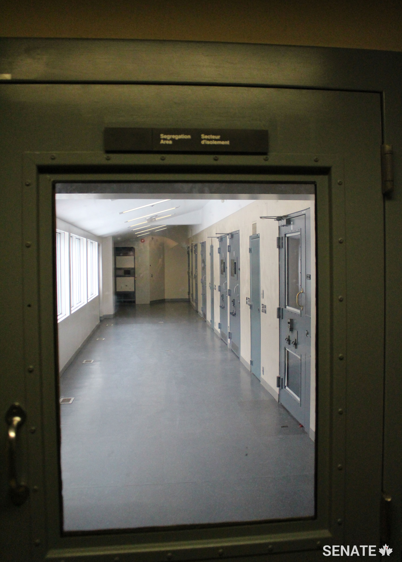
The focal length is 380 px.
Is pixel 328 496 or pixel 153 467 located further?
pixel 153 467

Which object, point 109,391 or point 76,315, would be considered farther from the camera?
point 76,315

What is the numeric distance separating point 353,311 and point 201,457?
2.82m

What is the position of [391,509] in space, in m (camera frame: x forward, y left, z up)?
(1.25, -0.63, -0.76)

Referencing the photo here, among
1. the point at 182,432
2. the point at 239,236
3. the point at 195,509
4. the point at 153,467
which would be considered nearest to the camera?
the point at 195,509

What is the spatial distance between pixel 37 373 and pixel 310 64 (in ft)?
4.33

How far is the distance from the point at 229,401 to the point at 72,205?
3.64m

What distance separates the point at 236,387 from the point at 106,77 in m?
4.98

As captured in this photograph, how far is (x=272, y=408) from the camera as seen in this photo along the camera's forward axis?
473 centimetres

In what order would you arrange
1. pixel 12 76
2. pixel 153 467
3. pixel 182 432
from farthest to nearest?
pixel 182 432 > pixel 153 467 > pixel 12 76

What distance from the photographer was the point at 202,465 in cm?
339

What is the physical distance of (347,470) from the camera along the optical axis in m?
1.25

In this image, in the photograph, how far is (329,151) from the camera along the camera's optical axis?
123 centimetres

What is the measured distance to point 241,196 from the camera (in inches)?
139

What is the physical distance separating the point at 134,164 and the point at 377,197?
804 millimetres

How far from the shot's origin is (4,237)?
3.74 feet

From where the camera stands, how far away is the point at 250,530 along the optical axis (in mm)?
1222

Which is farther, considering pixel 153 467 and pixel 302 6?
pixel 153 467

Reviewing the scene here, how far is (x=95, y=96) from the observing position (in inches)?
46.1

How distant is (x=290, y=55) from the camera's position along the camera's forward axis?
124cm

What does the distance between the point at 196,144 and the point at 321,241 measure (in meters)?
0.52

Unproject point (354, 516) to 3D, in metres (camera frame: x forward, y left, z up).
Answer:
(1.25, -0.51, -0.78)

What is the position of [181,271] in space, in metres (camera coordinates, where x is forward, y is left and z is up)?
(18.59, 0.99, 0.46)
